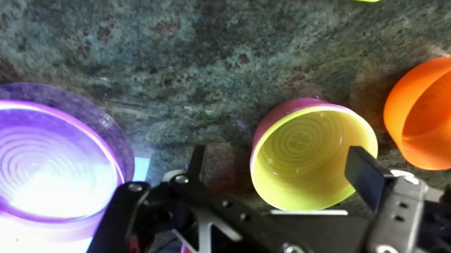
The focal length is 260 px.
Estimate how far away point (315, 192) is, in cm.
28.1
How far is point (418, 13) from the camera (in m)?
0.24
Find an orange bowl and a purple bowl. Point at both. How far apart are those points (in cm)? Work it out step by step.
Orange bowl: pixel (420, 148), depth ≈ 29.3 cm
Purple bowl: pixel (61, 175), depth ≈ 28.4 cm
Gap in the image plane ≈ 40.1 cm
Depth gap = 29.3 − 28.4 = 0.9 cm
Straight-line distance = √(gap in the image plane² + depth gap²) = √(40.1² + 0.9²) = 40.1 cm
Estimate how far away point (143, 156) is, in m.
0.28
